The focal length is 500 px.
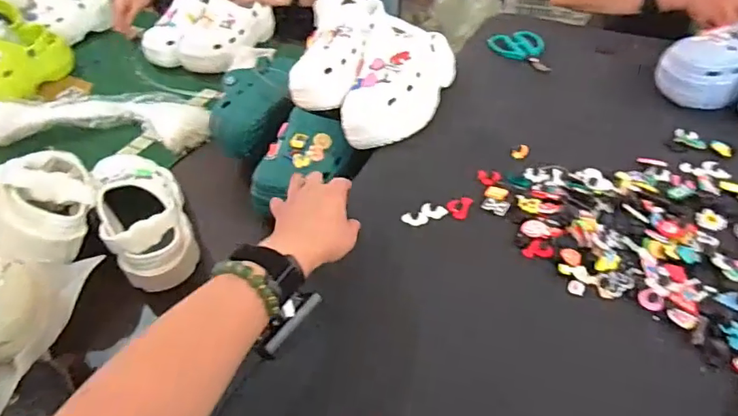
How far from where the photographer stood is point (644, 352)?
0.46m

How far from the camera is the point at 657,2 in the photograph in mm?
870

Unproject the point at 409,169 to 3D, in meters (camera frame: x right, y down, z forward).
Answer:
(0.055, -0.051, 0.669)

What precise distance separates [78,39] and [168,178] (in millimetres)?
675

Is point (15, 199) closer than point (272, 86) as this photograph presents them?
Yes

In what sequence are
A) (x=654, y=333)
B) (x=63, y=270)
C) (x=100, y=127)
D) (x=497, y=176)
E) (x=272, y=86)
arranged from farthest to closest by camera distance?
1. (x=100, y=127)
2. (x=272, y=86)
3. (x=497, y=176)
4. (x=63, y=270)
5. (x=654, y=333)

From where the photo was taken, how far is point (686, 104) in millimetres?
703

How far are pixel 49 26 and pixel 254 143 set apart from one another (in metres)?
0.70

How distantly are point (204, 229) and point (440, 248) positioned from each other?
51.8 cm

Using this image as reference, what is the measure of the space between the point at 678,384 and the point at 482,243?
0.23 metres

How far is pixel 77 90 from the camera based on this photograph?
104.1 centimetres

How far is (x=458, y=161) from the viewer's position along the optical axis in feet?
2.21

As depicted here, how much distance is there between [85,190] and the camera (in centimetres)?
67.3

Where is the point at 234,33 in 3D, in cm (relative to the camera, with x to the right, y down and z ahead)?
(-29.0, -37.5, 106.9)

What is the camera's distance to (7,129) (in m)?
0.88

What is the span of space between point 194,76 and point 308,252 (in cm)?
79.7

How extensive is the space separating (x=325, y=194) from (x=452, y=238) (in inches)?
6.57

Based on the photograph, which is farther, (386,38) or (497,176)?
(386,38)

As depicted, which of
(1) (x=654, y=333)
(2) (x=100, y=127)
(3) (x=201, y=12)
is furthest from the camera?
(3) (x=201, y=12)

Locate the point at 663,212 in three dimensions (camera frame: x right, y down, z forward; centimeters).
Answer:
(33.4, 0.6, 56.5)

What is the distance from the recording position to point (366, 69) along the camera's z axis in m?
0.74

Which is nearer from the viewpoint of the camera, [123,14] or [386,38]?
[386,38]

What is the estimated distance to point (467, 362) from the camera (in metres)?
0.48
